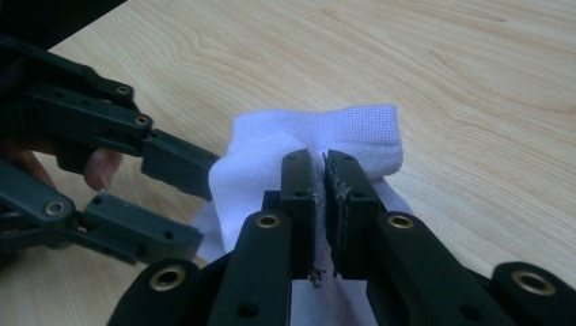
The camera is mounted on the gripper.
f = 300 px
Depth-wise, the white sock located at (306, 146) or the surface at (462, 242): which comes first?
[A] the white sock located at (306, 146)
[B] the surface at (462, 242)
A
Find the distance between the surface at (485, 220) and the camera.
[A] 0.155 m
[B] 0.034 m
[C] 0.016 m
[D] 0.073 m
A
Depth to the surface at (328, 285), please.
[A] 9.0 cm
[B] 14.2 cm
A
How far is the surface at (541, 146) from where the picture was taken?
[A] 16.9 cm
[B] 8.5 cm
A
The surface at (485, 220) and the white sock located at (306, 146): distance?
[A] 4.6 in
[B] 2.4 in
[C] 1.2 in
A
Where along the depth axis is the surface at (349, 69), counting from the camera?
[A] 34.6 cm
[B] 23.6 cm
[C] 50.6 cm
B
